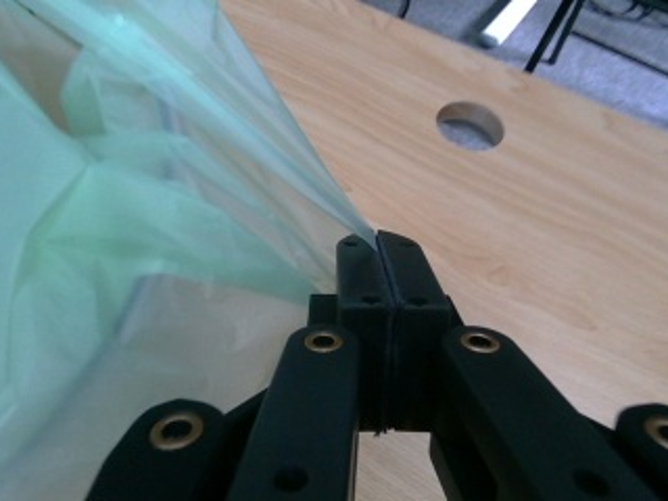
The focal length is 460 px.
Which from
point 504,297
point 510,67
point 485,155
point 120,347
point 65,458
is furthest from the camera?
point 510,67

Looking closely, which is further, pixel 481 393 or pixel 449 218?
pixel 449 218

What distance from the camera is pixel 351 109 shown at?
330 mm

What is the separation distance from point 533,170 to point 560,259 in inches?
2.82

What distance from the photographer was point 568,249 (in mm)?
281

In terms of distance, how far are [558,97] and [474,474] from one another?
1.188 feet

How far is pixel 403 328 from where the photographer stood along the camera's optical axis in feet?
0.263

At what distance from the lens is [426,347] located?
8.1 centimetres

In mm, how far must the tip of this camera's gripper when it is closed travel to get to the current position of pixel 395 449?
136

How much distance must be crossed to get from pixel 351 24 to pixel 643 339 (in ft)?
1.042

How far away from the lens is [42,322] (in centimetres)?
22.5

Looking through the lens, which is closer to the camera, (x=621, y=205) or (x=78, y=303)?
(x=78, y=303)

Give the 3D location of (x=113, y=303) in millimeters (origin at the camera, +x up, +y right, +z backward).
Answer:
(-28, -115, -235)

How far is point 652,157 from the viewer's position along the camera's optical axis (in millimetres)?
329

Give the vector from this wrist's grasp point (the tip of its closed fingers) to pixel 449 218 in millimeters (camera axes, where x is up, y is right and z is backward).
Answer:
(27, 65, -173)

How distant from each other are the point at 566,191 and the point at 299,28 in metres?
0.245

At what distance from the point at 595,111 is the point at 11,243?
15.88 inches

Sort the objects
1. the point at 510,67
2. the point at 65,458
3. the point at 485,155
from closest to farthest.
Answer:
1. the point at 65,458
2. the point at 485,155
3. the point at 510,67

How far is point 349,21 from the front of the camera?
385mm

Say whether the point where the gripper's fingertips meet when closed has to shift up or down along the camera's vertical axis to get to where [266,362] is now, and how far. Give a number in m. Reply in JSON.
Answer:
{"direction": "down", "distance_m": 0.051}

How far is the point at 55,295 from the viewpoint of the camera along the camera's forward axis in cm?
23.2

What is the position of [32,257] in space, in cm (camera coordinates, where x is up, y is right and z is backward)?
(-0.4, -15.9, -23.6)

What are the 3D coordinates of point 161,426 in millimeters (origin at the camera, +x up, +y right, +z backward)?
(-23, -22, -58)

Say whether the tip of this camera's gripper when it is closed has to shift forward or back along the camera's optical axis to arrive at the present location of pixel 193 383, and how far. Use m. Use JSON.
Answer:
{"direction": "forward", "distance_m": 0.110}

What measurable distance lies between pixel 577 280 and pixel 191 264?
0.730 ft

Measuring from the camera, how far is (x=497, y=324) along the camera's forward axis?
0.822 feet

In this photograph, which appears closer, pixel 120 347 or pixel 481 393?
pixel 481 393
